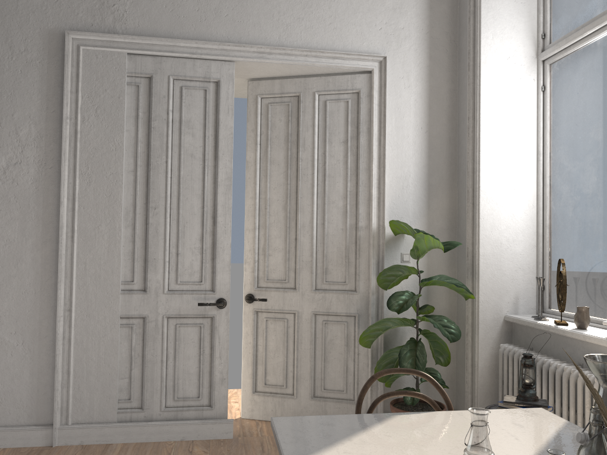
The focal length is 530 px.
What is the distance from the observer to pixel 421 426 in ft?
6.14

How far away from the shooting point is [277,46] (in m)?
4.02

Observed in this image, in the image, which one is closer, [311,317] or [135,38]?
[135,38]

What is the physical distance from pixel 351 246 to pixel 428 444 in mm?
2529

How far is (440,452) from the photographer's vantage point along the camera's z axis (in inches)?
64.5

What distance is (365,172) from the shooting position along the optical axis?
414 cm

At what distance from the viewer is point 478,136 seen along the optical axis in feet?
12.8

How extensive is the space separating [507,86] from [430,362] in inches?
86.1

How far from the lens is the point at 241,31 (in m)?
3.99

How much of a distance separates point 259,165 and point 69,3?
182 centimetres

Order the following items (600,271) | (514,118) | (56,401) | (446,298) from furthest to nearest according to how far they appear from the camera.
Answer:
(446,298) → (514,118) → (56,401) → (600,271)

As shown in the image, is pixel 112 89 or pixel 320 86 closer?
pixel 112 89

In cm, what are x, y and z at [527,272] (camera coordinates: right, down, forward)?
(167, 30, 391)

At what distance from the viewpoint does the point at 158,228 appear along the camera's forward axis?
3864 millimetres

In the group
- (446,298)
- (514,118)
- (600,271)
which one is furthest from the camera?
(446,298)

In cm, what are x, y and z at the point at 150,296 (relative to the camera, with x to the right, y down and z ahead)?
(-112, 47, 384)

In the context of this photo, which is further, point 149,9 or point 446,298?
point 446,298

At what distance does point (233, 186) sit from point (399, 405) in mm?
41714

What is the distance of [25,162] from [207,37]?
62.6 inches

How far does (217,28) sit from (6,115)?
5.33ft

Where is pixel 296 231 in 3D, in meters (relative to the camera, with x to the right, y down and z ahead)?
(-0.06, -0.01, 4.28)

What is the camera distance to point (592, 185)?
3423mm

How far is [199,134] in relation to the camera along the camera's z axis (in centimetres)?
395
